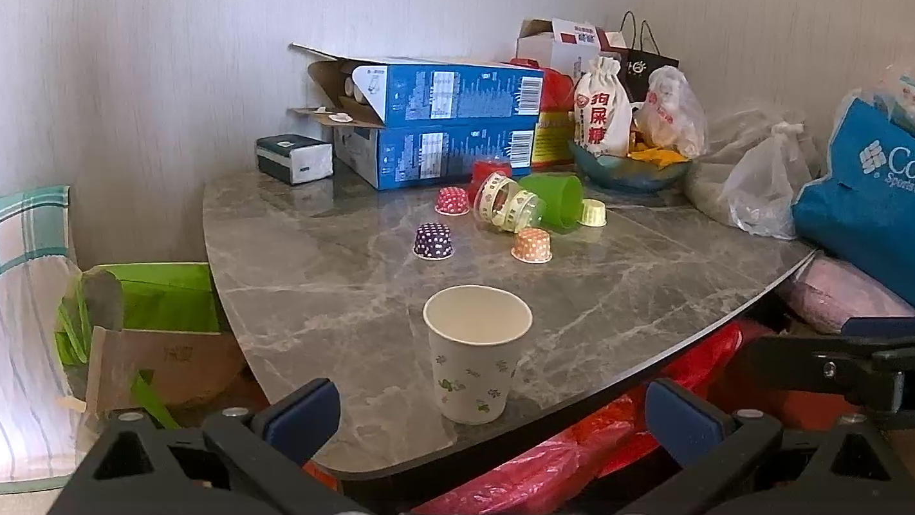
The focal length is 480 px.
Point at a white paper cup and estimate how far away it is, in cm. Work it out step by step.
Location: (479, 326)
Edges: (445, 416), (487, 287)
Apparent size = √((487 − 445)² + (416 − 287)²) = 136 px
Actual size ≈ 9.6 cm
Depth = focal length × actual size / apparent size = 480 × 9.6 / 136 = 33.9 cm
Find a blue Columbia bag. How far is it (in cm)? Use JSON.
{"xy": [897, 207], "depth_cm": 54.1}
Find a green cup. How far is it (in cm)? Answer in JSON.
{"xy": [561, 192], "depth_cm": 62.9}
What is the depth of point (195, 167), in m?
0.759
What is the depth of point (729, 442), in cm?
8.1
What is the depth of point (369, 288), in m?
0.481
